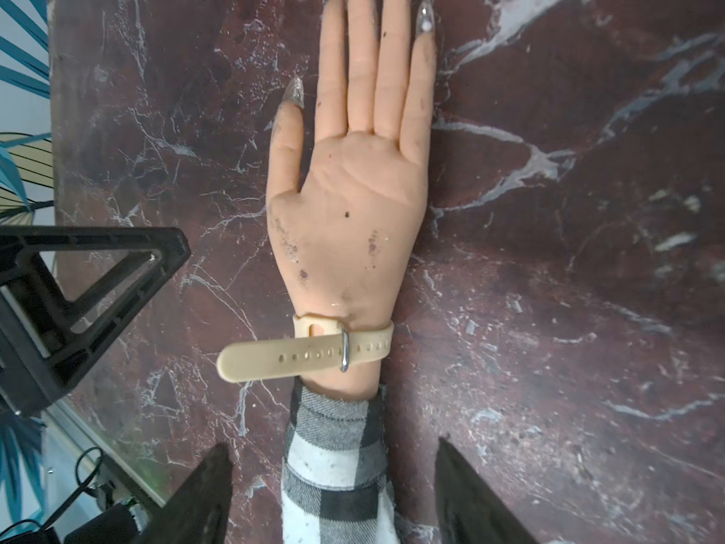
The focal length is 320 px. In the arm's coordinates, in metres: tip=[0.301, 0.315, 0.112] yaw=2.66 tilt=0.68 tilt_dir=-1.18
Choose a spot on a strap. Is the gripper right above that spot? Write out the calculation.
Strap: pixel (277, 358)
Where the gripper would land: (425, 366)
Gap right in the image ≈ -0.037 m
Gap up in the image ≈ 0.018 m
Image right, in the arm's axes = (cos(yaw), sin(yaw)) = (cos(2.66), sin(2.66)) = (-0.886, 0.463)
Image up, in the arm's axes = (-sin(yaw), cos(yaw)) = (-0.463, -0.886)
Move = gap right × image right + gap up × image up = -0.037 × (-0.886, 0.463) + 0.018 × (-0.463, -0.886) = (0.024, -0.033) m
New position = tip + move = (0.301, 0.315) + (0.024, -0.033) = (0.325, 0.282) m
Length of the move = √(0.024² + (-0.033)²) = 0.041 m
Lined up (within 0.02 m)? 0.041 ≥ 0.02, so no
